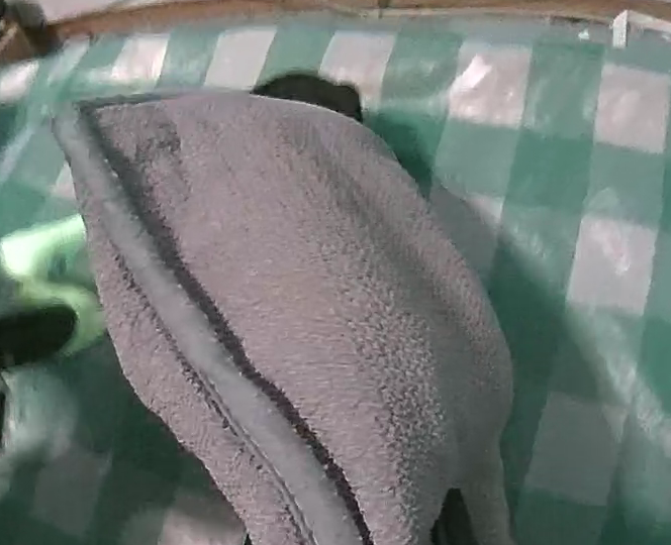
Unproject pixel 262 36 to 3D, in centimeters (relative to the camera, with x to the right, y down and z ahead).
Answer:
(-3.6, -11.4, 28.5)

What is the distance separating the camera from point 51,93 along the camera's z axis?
31.5 cm

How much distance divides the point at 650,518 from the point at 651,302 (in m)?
0.077

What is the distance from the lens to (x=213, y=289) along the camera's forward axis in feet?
0.365

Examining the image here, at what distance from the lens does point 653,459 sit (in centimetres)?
18.3

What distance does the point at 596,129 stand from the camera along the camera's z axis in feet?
0.759

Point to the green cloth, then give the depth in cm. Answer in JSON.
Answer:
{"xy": [28, 250], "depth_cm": 24.1}

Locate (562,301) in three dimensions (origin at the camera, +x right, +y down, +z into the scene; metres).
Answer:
(0.081, 0.009, 0.215)

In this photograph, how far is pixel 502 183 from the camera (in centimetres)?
23.7

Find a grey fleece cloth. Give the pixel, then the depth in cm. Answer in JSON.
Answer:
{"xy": [307, 325], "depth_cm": 10.7}

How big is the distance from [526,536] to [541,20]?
2.479ft

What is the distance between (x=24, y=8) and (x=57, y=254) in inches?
41.26

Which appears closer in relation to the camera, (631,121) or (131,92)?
(631,121)

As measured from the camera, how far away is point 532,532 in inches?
7.21

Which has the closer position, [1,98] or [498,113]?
[498,113]

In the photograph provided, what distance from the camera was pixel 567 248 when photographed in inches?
8.72

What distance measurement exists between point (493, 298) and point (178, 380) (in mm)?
147

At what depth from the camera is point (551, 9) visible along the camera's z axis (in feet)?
2.501

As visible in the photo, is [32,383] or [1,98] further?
[1,98]
